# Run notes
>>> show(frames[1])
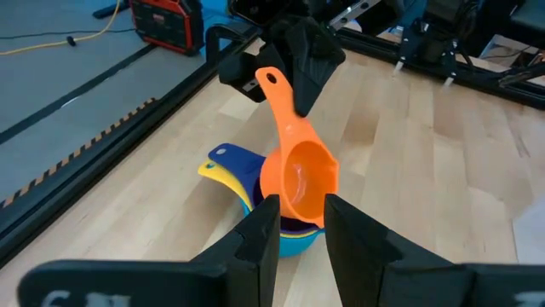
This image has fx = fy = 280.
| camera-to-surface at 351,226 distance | 0.077 m |
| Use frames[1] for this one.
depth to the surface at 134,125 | 0.353 m |
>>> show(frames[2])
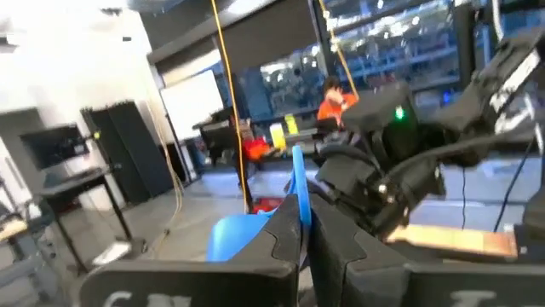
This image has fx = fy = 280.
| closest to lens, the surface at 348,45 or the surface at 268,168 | the surface at 348,45 |
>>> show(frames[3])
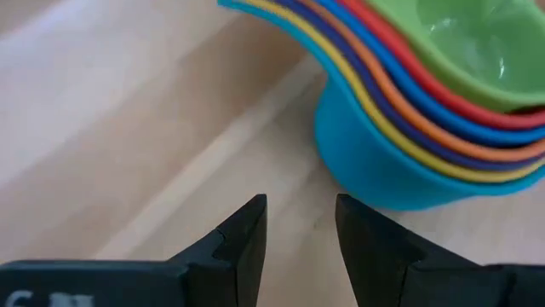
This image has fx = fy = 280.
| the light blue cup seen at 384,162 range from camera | 0.098 m |
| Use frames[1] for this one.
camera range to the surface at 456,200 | 0.369 m |
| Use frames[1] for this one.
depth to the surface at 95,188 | 0.306 m |
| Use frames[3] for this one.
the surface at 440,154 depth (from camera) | 0.084 m |
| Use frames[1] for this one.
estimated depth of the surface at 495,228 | 0.346 m |
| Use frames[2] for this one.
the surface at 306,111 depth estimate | 3.750 m |
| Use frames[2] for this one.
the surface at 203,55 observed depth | 3.991 m |
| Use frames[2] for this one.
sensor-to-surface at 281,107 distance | 3.886 m |
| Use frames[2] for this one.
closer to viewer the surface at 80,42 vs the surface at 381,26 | the surface at 381,26 |
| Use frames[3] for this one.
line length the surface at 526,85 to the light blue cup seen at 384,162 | 0.050 m |
